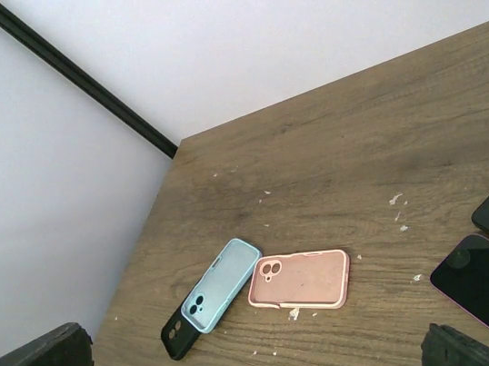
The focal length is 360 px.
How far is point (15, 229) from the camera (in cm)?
72.4
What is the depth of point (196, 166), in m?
0.852
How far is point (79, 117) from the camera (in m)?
0.845
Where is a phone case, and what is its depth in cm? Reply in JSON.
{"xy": [229, 272], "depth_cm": 57.0}
